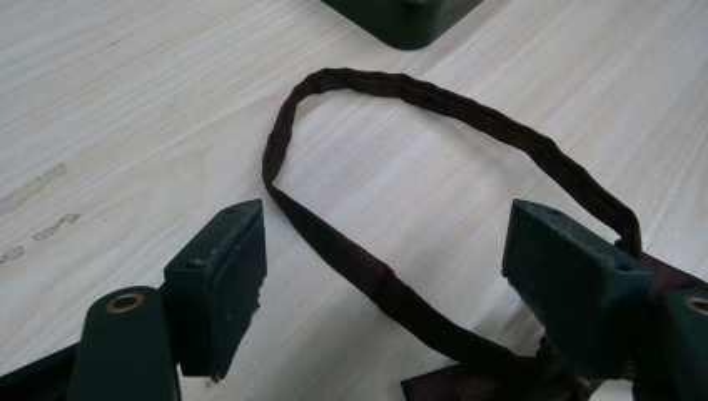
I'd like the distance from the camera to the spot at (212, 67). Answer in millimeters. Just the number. 191
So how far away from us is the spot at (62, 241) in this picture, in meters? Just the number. 0.148
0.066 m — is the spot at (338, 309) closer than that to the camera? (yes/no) No.
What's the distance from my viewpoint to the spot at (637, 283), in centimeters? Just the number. 6.6
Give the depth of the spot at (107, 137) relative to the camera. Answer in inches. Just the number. 6.7
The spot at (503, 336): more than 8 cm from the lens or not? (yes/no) Yes.
